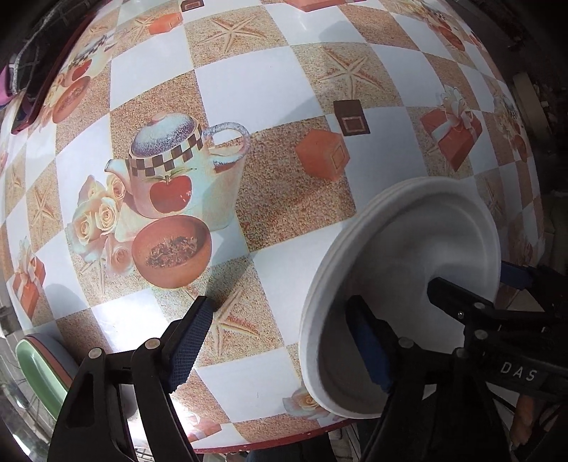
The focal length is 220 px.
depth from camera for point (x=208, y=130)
around 0.108 m

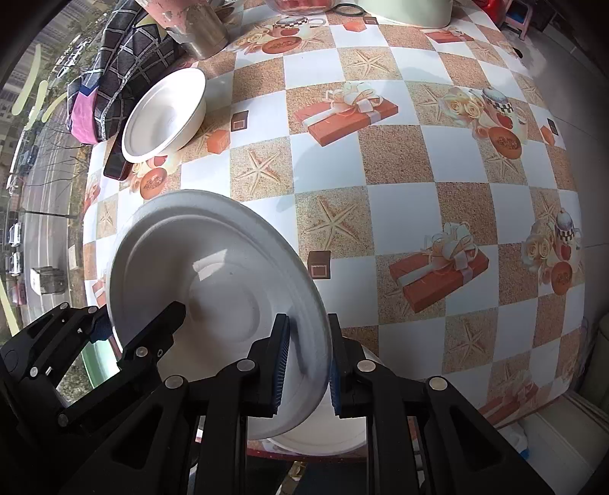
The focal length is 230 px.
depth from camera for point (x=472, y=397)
around 0.177 m

